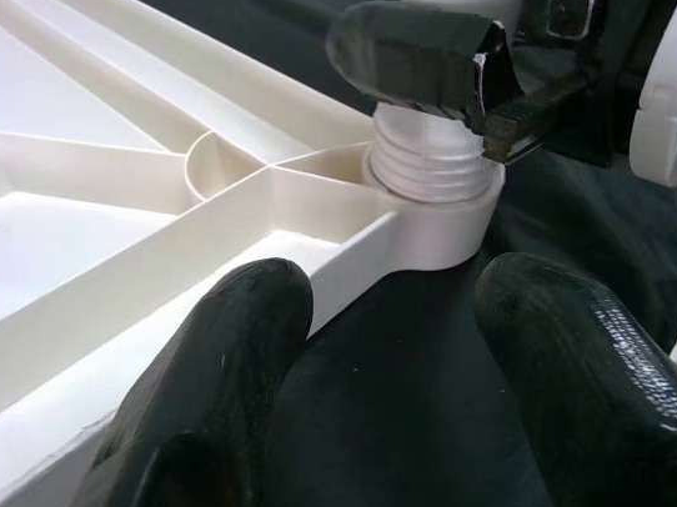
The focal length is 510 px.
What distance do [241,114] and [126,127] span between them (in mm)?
54

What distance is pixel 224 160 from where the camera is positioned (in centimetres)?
20.3

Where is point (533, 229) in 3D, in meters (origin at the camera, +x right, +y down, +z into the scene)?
(0.085, -0.011, 0.220)

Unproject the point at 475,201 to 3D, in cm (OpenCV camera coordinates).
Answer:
(4.7, -1.8, 17.5)

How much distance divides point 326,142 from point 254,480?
17.3 cm

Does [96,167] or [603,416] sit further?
[96,167]

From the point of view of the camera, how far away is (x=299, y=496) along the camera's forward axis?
13.9 centimetres

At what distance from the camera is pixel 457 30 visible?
107mm

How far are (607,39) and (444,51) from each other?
0.040 meters

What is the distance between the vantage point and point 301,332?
0.307 ft

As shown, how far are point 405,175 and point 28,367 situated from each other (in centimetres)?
12.4

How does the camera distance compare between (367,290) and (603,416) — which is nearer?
(603,416)

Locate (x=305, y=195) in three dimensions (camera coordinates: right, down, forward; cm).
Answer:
(-1.2, -2.1, 18.1)

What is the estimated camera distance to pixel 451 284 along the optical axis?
192mm

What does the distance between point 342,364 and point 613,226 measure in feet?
0.457

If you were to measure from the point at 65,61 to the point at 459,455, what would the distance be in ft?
0.901

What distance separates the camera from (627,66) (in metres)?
0.113

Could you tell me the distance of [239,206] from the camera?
6.84 inches

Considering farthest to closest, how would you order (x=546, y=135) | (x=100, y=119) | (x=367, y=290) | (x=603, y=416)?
(x=100, y=119)
(x=367, y=290)
(x=546, y=135)
(x=603, y=416)

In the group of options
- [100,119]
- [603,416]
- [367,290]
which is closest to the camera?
[603,416]

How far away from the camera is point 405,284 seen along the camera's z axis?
19.2 cm

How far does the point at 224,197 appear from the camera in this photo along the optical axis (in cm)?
16.7
